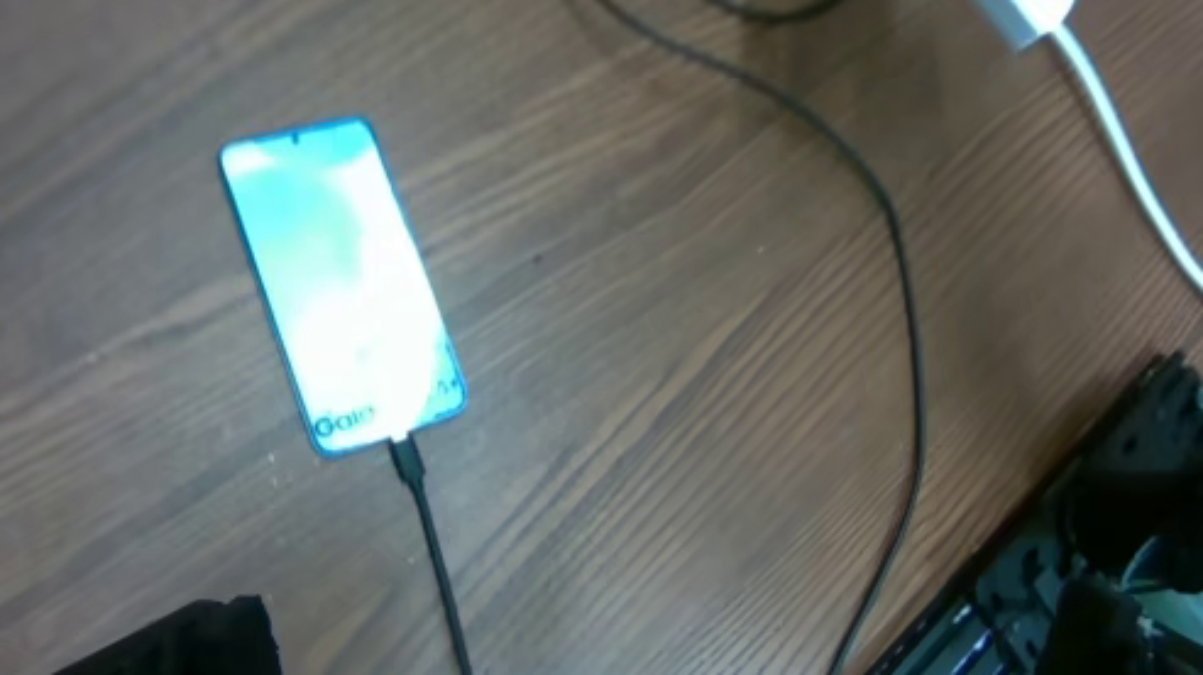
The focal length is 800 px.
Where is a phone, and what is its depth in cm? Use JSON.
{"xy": [328, 240], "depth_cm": 38.4}
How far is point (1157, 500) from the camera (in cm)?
40.2
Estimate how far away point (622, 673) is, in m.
0.404
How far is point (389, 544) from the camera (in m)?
0.379
